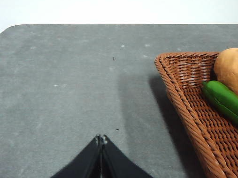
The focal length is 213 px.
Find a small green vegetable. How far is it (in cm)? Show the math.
Location: (226, 101)
Endpoints: (220, 113), (235, 94)
Apparent span = sqrt((235 - 220)^2 + (113 - 94)^2) = 24 px
Actual span ≈ 3.3 cm
Depth = focal length * actual span / apparent span = 213 * 3.3 / 24 = 29.3 cm
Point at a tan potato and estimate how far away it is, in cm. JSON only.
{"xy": [234, 70], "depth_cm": 31.3}
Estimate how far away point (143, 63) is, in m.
0.48
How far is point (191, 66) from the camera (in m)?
0.37
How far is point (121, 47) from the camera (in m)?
0.56
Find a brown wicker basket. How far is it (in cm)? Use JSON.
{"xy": [187, 108], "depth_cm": 24.0}
